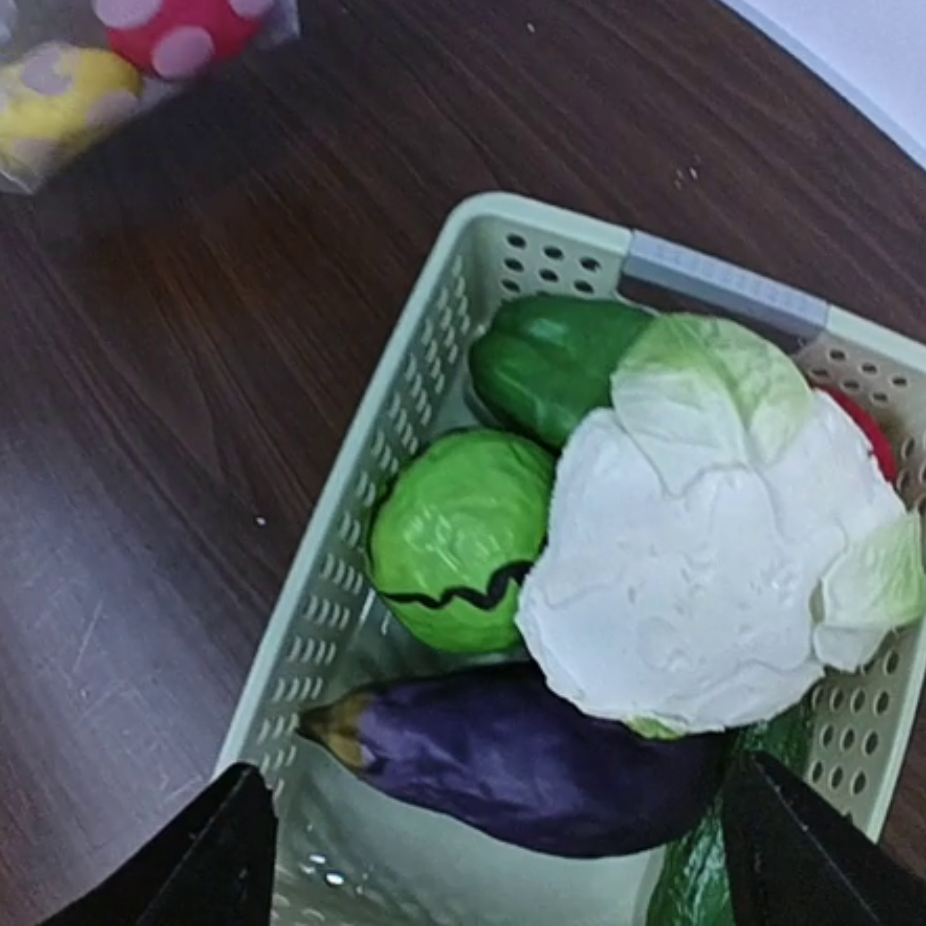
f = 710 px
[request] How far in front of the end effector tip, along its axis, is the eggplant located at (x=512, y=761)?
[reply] ~83 mm.
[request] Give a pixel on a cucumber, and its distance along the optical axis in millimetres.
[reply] (x=702, y=872), 219 mm
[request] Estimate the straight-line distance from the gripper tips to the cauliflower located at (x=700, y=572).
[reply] ~102 mm.
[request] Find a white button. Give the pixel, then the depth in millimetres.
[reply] White button not visible.
